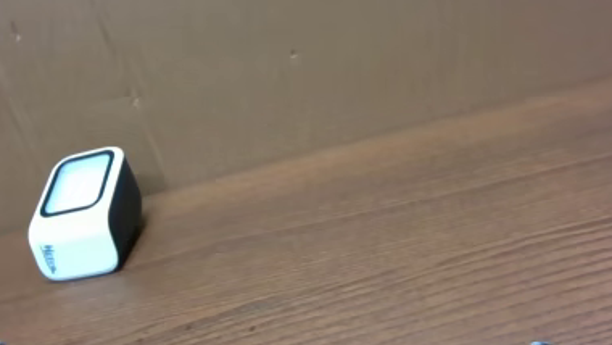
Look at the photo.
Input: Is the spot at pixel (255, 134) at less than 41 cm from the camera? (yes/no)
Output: No.
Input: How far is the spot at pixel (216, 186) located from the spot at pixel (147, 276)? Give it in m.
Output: Looks like 0.168 m.
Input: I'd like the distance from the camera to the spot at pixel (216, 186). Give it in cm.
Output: Depth: 62.1 cm.
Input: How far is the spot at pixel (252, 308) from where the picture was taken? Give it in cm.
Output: 40.3 cm or so.
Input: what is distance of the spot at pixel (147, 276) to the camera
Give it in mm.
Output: Around 480 mm.
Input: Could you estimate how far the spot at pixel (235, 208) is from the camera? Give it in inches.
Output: Estimated at 21.9 in.
